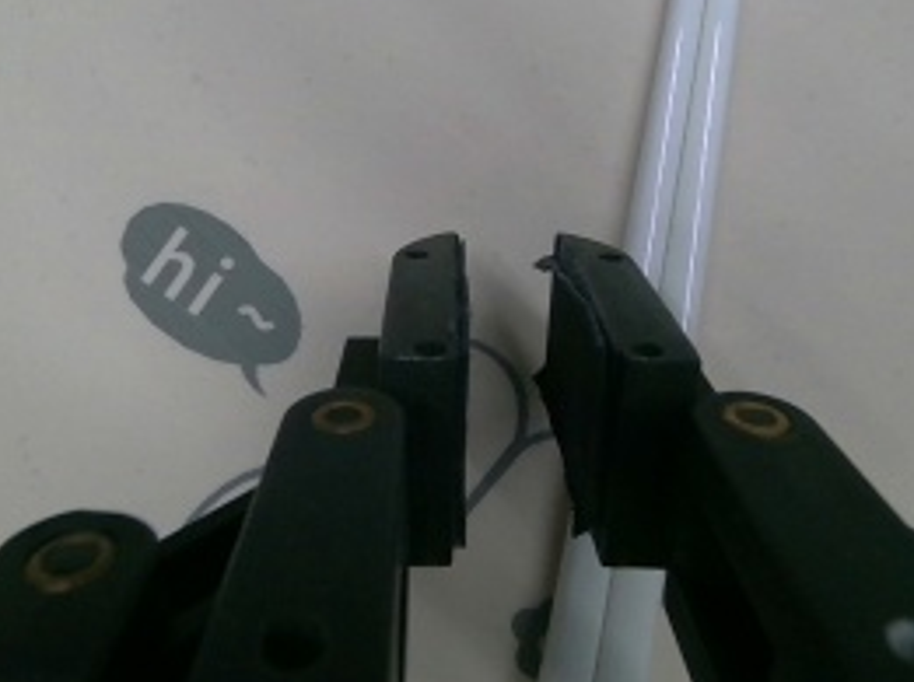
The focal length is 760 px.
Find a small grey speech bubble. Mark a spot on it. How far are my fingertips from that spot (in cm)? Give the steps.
Where the fingertips would meet: at (499, 317), depth ~ 11.2 cm
Small grey speech bubble: at (208, 288), depth ~ 11.6 cm
Ahead = object depth - fingertip depth = 11.6 - 11.2 = 0.4 cm
Right of the fingertips ~ -4.4 cm
Down from the fingertips ~ -0.4 cm
Straight-line distance = sqrt(ahead**2 + right**2 + down**2) = sqrt(0.4**2 + (-4.4)**2 + (-0.4)**2) = 4.4 cm
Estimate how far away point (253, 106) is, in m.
0.12
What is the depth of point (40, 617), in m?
0.05
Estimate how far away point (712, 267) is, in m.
0.12
